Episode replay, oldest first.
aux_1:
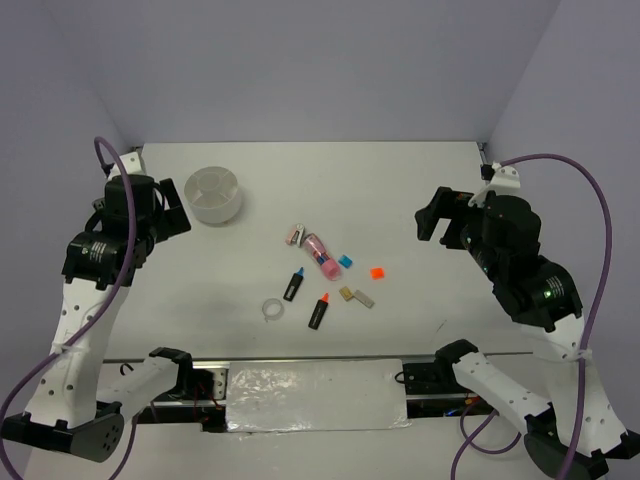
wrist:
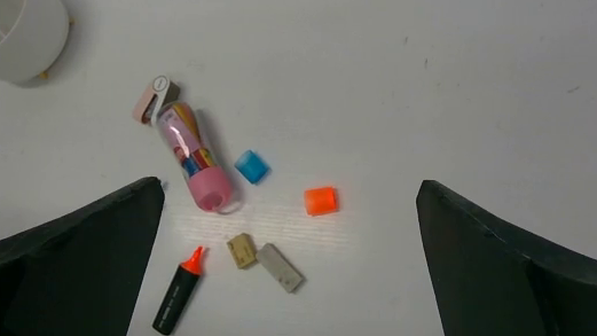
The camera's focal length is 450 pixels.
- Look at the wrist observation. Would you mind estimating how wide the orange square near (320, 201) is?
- Around 1.3 in
